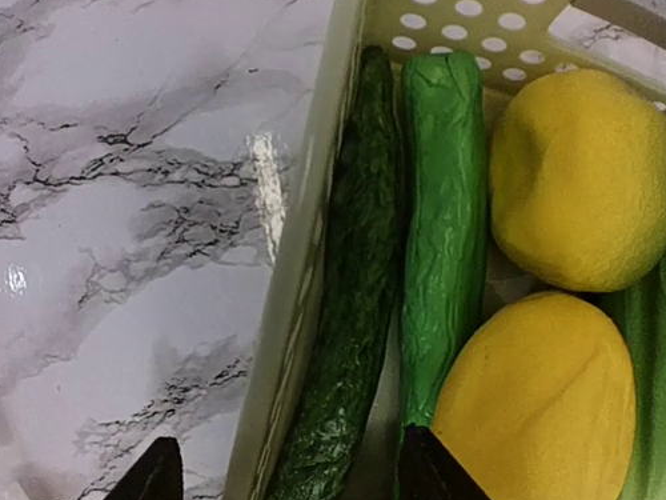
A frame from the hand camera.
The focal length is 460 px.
<question>Suppose the image is rotated so its right edge becomes the top edge. Would the cucumber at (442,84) be below or above the yellow lemon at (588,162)?</question>
<answer>Below</answer>
<question>The cucumber is not as close as the yellow lemon to which side edge of the photo, left or right?</question>
<answer>Right</answer>
